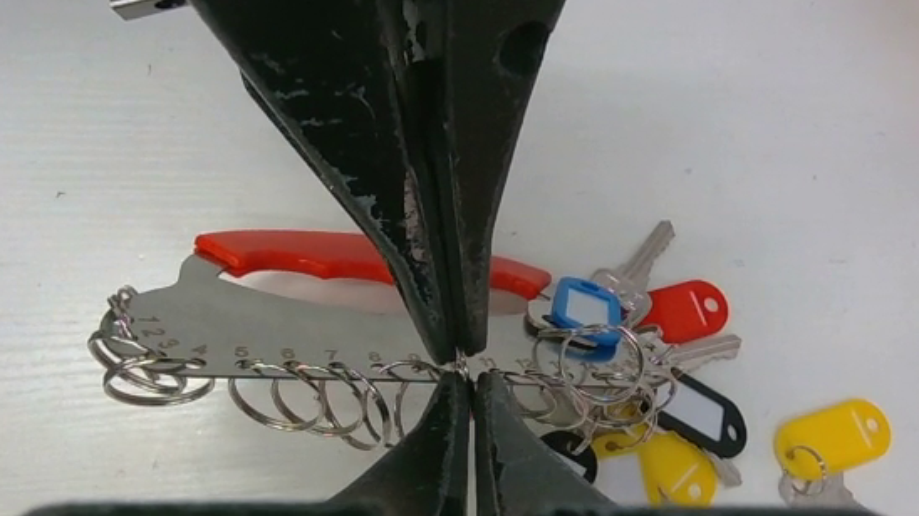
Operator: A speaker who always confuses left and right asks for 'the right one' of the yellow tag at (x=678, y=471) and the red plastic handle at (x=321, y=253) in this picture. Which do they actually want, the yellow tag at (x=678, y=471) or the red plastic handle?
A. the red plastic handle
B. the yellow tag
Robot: A.
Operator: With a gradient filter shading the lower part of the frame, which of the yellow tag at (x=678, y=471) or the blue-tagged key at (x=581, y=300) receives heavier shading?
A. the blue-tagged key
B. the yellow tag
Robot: B.
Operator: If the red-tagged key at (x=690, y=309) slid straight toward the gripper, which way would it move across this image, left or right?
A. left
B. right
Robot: A.
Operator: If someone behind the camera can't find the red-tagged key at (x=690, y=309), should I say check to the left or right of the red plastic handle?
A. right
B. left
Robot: A.
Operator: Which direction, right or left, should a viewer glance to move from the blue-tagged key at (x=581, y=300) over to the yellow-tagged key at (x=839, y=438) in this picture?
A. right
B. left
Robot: A.
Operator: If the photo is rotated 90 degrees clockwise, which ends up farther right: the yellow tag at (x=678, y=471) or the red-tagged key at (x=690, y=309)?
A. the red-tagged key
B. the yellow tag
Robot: A.
